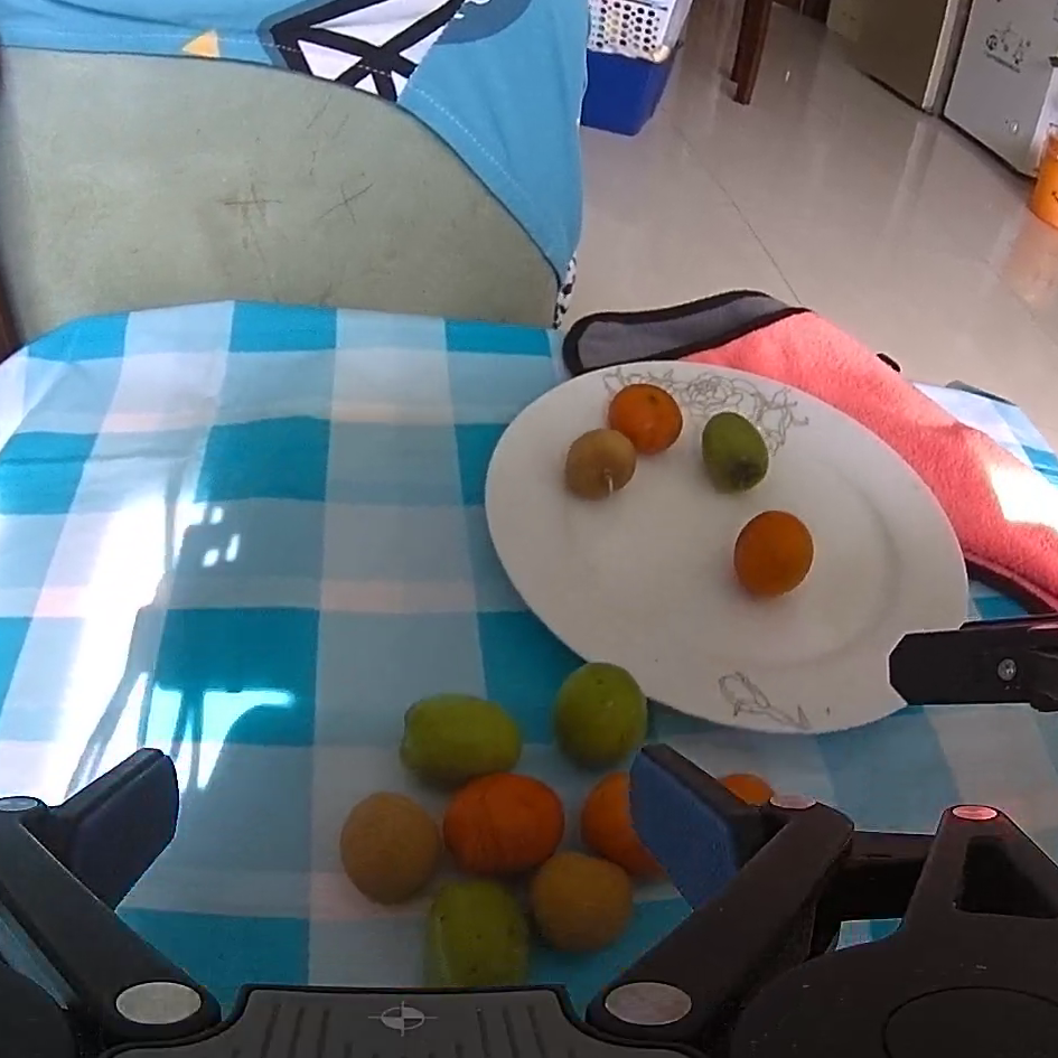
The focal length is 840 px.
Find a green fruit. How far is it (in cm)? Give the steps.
Location: (457, 737)
Edge pixels: (402, 740), (521, 740)
Size in pixels = 521 − 402 = 119 px
True size ≈ 3.5 cm
Distance = focal length × true size / size in pixels = 840 × 3.5 / 119 = 24.7 cm
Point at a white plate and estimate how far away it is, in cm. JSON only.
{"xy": [630, 576], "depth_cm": 30.4}
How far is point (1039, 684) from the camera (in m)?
0.15
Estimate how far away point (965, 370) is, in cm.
107.2
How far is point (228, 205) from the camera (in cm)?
39.3
